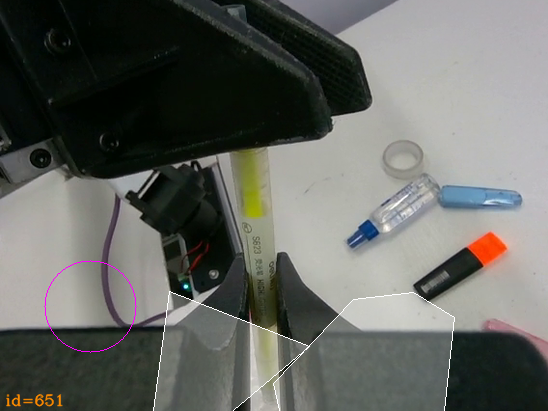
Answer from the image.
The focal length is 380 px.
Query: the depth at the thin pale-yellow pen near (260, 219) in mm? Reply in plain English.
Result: 107 millimeters from the camera.
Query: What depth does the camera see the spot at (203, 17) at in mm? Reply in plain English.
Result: Its depth is about 76 millimeters.
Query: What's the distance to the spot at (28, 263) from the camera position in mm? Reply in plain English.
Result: About 689 millimeters.
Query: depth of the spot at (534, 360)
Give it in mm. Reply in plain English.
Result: The camera is 33 millimeters from the spot at (534, 360).
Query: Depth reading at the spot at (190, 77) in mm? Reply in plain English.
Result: Roughly 82 millimeters from the viewpoint.
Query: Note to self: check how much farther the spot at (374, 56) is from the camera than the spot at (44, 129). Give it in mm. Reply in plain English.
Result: Roughly 500 millimeters.
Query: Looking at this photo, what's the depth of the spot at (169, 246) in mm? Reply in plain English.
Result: I'd say 587 millimeters.
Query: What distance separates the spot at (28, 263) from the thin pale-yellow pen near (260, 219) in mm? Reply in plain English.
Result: Somewhere around 743 millimeters.
